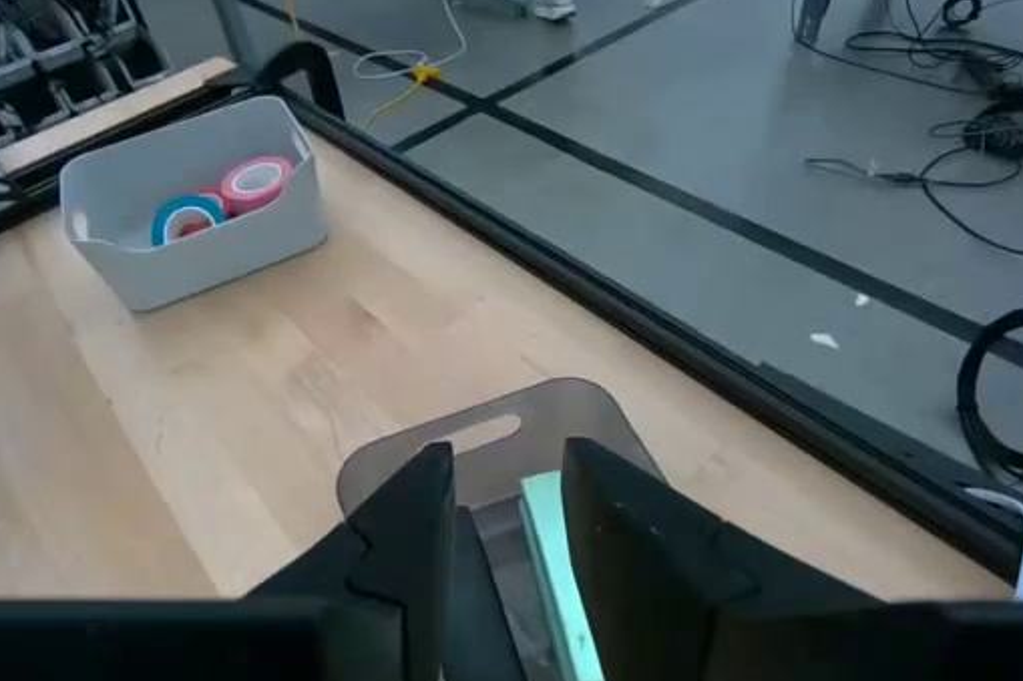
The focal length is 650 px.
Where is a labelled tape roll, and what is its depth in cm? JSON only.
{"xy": [187, 215], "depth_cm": 53.1}
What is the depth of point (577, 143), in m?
2.159
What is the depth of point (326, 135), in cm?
67.3
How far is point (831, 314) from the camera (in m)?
1.525
